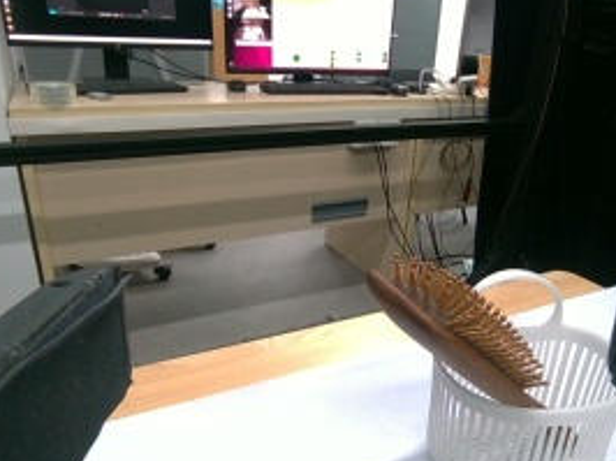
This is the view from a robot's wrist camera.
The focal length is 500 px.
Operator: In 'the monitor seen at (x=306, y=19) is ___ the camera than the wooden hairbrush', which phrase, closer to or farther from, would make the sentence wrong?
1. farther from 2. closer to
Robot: 2
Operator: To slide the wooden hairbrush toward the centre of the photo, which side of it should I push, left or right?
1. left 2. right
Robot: 2
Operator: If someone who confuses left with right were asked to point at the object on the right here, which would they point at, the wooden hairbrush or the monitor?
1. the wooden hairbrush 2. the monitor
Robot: 2
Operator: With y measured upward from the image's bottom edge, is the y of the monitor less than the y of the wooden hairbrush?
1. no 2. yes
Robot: 1
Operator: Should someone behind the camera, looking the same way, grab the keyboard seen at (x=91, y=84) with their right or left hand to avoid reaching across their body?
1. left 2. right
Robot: 1
